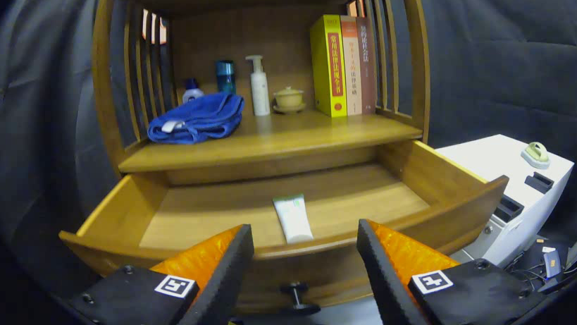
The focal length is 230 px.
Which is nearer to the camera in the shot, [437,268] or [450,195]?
[437,268]

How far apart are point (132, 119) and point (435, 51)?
1.391 m

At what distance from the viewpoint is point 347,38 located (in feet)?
1.535

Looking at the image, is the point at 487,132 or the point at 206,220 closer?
the point at 206,220

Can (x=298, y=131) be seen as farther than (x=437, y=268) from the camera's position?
Yes

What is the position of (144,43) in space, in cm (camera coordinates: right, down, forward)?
(-36.1, -31.1, 40.4)

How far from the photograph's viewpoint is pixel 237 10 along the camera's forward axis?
539 mm

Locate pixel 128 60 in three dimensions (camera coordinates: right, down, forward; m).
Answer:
(-0.348, -0.230, 0.355)

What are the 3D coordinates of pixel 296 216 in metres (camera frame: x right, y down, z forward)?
(0.013, 0.103, 0.375)

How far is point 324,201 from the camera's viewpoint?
0.419 meters

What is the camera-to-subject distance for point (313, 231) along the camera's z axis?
34.3cm

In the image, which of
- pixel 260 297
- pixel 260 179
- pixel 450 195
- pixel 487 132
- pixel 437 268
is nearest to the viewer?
pixel 437 268

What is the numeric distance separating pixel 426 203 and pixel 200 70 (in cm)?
69.3

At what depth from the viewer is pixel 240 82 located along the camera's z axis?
0.634 m

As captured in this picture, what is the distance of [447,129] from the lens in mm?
1115

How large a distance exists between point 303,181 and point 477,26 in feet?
4.641

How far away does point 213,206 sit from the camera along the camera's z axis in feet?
1.425

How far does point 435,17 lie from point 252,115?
1.240 m

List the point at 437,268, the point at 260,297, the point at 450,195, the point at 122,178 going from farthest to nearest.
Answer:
1. the point at 122,178
2. the point at 450,195
3. the point at 260,297
4. the point at 437,268

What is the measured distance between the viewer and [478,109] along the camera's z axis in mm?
978

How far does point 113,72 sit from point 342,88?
99.3 centimetres

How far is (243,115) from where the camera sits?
2.196 ft

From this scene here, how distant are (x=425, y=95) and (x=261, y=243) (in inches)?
15.58
